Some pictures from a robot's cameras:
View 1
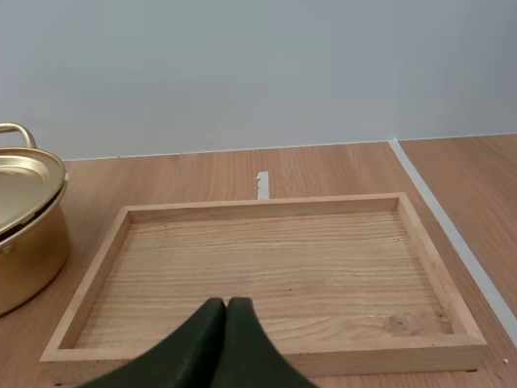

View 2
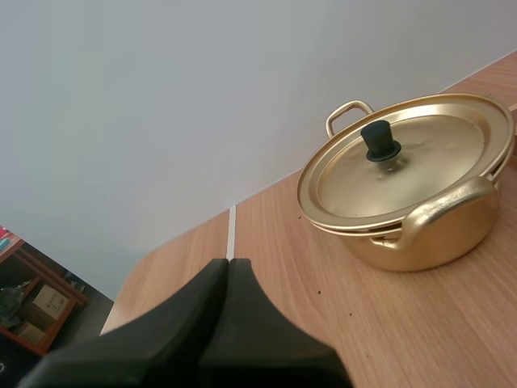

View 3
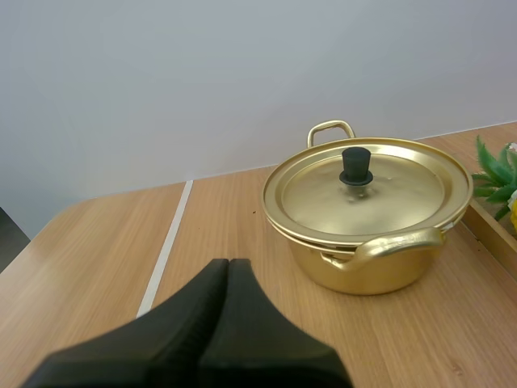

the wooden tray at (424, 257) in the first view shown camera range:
27.7 cm
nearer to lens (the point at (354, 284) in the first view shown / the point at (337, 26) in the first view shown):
the point at (354, 284) in the first view shown
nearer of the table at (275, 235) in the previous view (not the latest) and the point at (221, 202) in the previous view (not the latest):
the table at (275, 235) in the previous view (not the latest)
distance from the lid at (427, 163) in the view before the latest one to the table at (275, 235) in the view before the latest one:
21.0 cm
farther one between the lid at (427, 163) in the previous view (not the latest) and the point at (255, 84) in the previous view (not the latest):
the point at (255, 84) in the previous view (not the latest)
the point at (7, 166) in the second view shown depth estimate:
46.0 cm
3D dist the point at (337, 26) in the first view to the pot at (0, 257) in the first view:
36.5 cm
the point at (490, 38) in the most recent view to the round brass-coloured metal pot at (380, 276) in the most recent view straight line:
36.3 cm
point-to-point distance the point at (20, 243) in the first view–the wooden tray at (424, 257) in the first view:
29.0 cm
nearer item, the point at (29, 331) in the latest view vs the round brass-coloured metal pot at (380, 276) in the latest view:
the round brass-coloured metal pot at (380, 276) in the latest view
